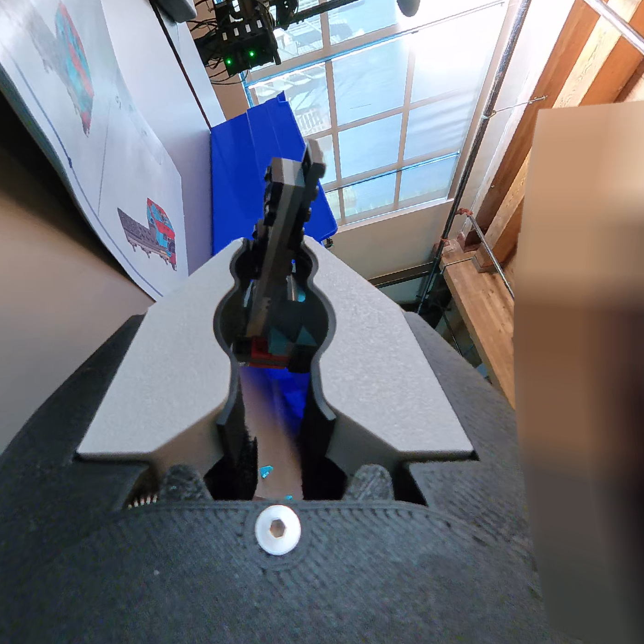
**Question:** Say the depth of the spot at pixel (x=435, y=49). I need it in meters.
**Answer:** ~2.885 m.

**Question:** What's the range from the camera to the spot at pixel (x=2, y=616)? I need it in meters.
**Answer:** ~0.043 m.

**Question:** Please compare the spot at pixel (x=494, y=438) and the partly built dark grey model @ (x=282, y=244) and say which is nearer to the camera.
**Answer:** The spot at pixel (x=494, y=438).

